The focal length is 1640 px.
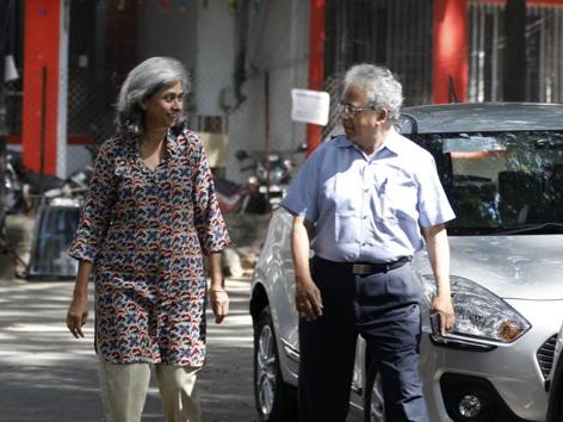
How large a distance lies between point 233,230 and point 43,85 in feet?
9.14

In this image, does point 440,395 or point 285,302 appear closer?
point 440,395

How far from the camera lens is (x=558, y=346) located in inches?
243

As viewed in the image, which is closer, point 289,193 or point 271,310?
point 289,193

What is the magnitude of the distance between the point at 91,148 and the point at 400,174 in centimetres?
1412

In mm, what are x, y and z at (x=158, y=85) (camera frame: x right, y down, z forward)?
(-485, -494, 6440)

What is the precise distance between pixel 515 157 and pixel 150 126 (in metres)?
2.51

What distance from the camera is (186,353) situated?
253 inches

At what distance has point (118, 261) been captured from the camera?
254 inches

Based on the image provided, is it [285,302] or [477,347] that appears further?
[285,302]

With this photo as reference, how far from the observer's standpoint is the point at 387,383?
6441 millimetres

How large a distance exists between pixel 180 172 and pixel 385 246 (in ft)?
2.84

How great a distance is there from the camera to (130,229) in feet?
21.2

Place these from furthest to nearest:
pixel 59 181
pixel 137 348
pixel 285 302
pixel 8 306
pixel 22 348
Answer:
pixel 59 181 → pixel 8 306 → pixel 22 348 → pixel 285 302 → pixel 137 348

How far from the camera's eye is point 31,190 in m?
19.1

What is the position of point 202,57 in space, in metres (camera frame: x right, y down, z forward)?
(-1.04, -2.02, 21.58)

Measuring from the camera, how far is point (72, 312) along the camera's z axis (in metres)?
6.53

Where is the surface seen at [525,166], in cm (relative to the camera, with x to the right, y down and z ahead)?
(124, -23, 835)

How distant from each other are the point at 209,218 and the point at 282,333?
2.13m

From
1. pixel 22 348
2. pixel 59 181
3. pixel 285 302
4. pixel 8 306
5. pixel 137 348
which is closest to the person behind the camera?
pixel 137 348

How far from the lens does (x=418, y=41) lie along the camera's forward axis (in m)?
22.0

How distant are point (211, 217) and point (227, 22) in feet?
50.1

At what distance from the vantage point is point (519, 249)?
760cm
